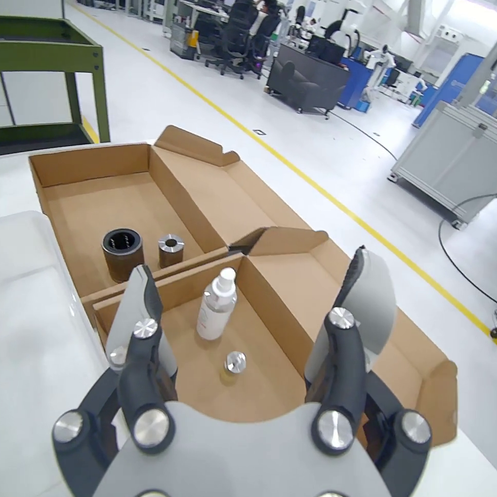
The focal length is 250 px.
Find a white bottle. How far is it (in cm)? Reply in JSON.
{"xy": [216, 307], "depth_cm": 28.3}
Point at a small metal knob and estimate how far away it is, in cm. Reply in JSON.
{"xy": [235, 361], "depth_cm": 29.3}
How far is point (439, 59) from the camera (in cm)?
555.7
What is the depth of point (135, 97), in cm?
214.6
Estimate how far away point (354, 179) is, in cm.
236.4
